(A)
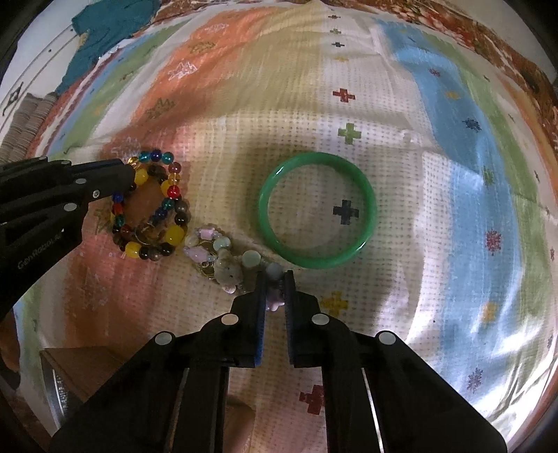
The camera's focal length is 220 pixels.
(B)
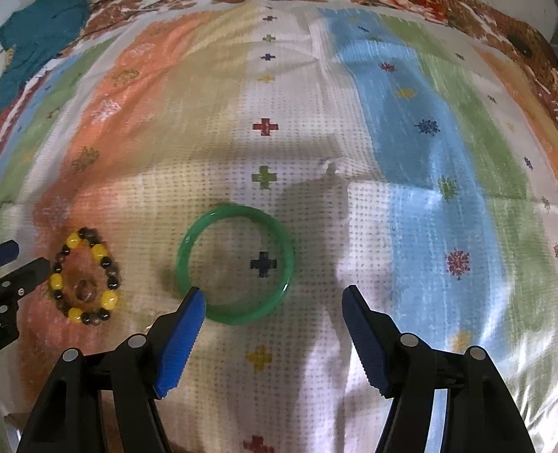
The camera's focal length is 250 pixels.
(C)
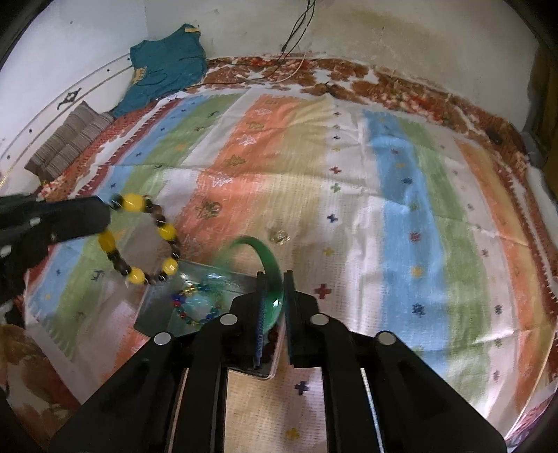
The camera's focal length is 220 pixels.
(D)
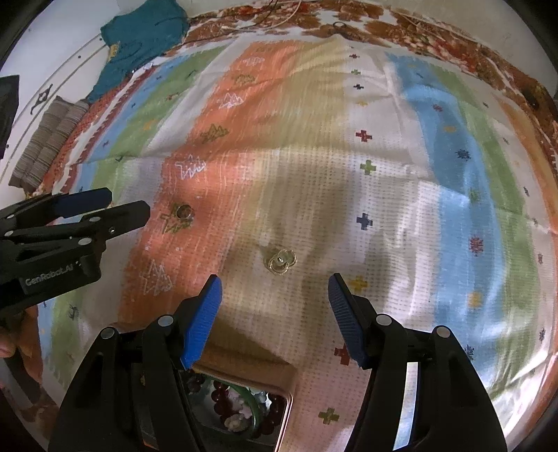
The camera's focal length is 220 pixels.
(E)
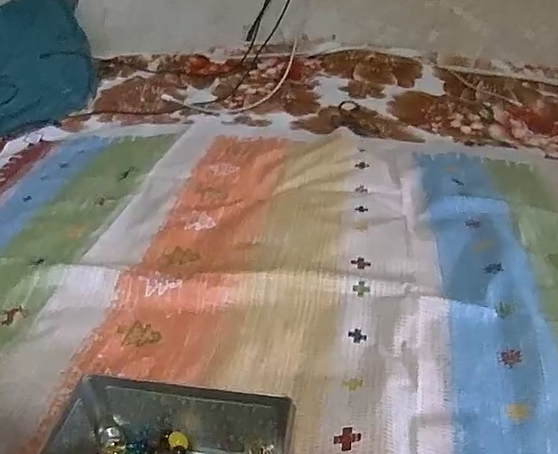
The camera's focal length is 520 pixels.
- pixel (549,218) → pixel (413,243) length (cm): 23.2
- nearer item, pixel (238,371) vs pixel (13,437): pixel (13,437)
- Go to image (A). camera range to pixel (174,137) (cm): 14.8
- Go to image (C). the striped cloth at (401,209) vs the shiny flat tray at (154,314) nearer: shiny flat tray
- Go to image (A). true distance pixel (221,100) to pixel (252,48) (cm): 11.6
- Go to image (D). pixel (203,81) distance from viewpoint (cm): 31.3
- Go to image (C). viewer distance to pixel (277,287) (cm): 11.7
